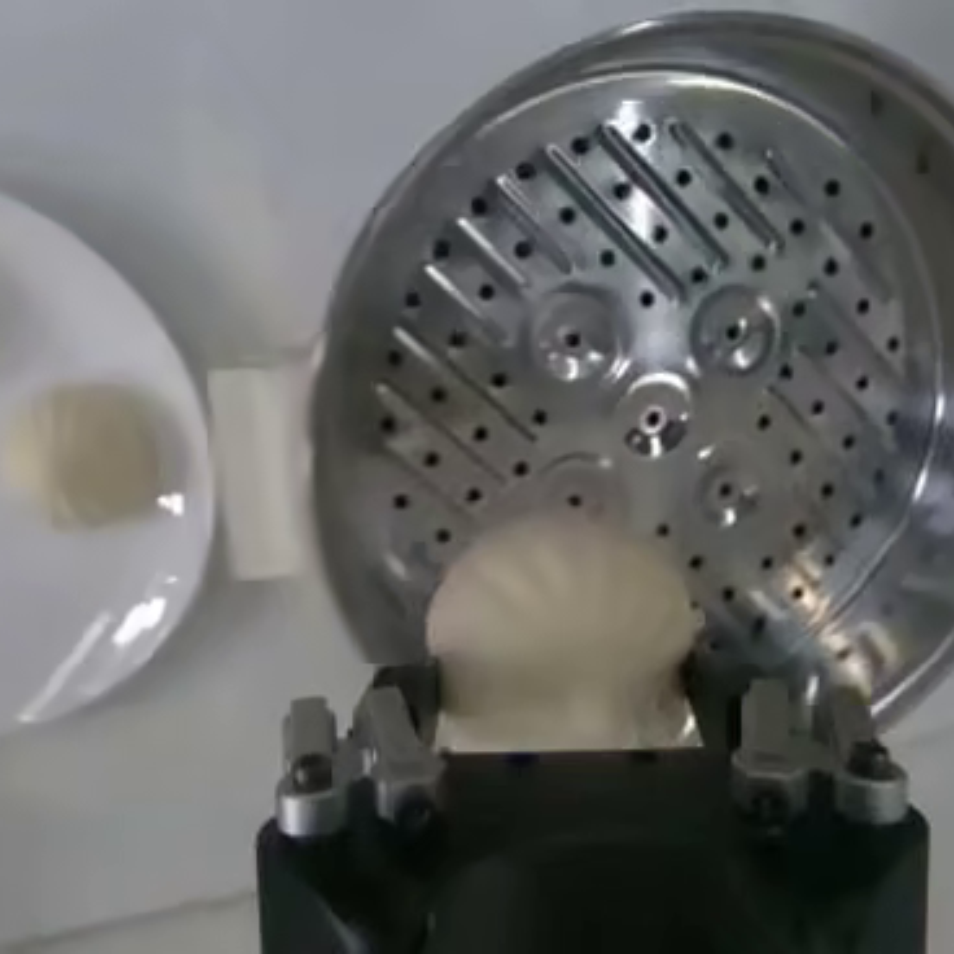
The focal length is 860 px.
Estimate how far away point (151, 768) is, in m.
0.552
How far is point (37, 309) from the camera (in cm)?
45.4
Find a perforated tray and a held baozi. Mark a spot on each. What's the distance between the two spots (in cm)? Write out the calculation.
Perforated tray: pixel (750, 442), depth ≈ 39.4 cm
Held baozi: pixel (558, 623), depth ≈ 23.5 cm
Offset in the image plane ≈ 10.8 cm
Depth offset = 39.4 - 23.5 = 15.9 cm
Total distance = sqrt(offset in the image plane^2 + depth offset^2) = sqrt(10.8^2 + 15.9^2) = 19.2 cm
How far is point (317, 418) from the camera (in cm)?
30.7
